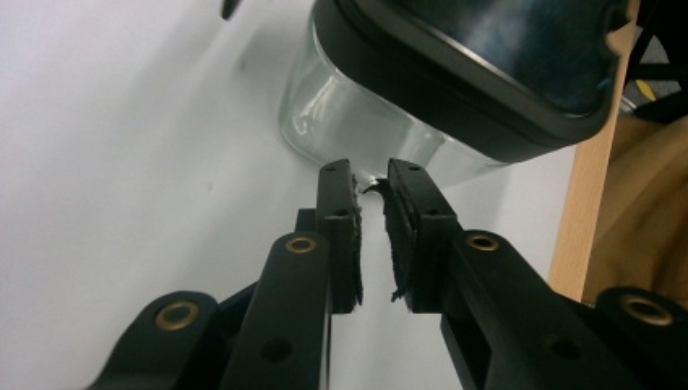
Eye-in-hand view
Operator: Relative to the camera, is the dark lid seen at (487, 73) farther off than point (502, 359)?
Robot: yes
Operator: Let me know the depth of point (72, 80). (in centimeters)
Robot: 12.9 centimeters
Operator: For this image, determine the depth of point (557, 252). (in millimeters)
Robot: 187 millimeters
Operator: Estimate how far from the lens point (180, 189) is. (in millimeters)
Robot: 134 millimeters
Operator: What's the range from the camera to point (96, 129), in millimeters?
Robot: 129 millimeters
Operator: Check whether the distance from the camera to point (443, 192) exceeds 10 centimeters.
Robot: yes
